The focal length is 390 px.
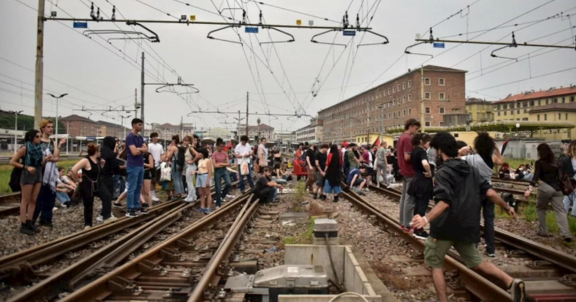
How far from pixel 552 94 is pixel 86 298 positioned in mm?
92831

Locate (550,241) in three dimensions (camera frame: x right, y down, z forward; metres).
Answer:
(4.32, 1.49, 6.39)

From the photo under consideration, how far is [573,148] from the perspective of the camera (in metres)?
7.61

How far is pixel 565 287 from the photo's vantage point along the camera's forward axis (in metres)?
4.42

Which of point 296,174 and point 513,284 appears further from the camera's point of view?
point 296,174

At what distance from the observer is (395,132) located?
178 feet

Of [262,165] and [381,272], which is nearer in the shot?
[381,272]

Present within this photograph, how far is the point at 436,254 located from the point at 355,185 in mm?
11132

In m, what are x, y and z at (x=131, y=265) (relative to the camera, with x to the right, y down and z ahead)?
(-1.87, 1.36, 4.65)

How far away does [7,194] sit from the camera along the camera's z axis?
12658 millimetres

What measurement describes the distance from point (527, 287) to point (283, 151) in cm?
6025

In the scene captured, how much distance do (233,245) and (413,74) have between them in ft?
213

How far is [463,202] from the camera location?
3.62 m

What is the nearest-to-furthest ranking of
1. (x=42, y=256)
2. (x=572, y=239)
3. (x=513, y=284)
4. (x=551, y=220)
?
(x=513, y=284) < (x=42, y=256) < (x=572, y=239) < (x=551, y=220)

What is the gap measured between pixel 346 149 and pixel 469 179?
10450 mm

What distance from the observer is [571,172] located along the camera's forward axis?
7.18m

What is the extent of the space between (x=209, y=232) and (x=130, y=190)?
2.44 meters

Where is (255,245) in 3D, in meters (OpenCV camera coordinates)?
(-0.53, 1.55, 6.42)

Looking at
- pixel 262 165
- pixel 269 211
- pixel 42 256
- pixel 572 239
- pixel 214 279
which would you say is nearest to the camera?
pixel 214 279

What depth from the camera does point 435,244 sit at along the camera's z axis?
3.79m

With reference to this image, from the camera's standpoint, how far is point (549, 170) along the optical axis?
249 inches

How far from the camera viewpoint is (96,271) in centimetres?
468

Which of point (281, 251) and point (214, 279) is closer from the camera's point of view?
point (214, 279)
